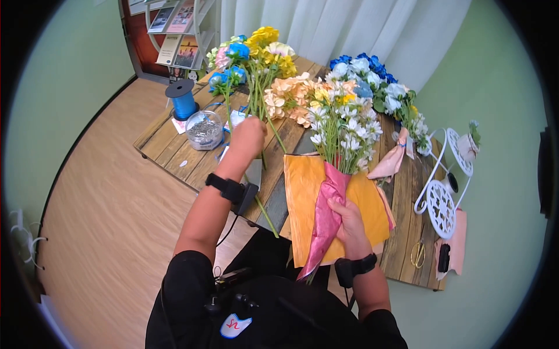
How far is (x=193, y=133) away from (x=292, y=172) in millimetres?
277

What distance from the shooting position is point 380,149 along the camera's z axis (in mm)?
561

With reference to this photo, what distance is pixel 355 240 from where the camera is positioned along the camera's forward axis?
0.323 m

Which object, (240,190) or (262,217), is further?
(262,217)

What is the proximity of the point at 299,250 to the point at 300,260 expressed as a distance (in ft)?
0.080

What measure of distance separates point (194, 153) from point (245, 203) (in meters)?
0.204

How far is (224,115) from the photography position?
1.643 ft

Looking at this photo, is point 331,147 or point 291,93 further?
point 291,93

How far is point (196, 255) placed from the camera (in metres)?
0.229

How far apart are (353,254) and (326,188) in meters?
0.156

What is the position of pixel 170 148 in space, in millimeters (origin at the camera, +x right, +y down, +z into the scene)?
(-293, -67, 417)

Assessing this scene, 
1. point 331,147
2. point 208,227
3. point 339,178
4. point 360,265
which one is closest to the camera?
point 208,227

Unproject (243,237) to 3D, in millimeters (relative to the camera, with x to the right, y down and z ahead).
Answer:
(-228, 413, 1078)

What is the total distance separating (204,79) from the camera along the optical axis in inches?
22.46

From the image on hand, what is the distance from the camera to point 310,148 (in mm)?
495

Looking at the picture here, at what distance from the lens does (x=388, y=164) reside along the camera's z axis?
19.17 inches

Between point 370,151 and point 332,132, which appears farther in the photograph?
point 370,151

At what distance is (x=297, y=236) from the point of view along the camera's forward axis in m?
0.374

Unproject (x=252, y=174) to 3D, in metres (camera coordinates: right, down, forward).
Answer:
(-0.064, 0.003, 0.427)

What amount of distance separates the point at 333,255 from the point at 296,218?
12.5 cm

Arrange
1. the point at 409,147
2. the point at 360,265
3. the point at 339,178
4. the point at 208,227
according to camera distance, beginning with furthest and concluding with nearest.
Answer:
the point at 409,147
the point at 339,178
the point at 360,265
the point at 208,227

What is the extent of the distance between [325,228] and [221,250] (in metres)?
0.844

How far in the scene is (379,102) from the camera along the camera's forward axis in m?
0.632
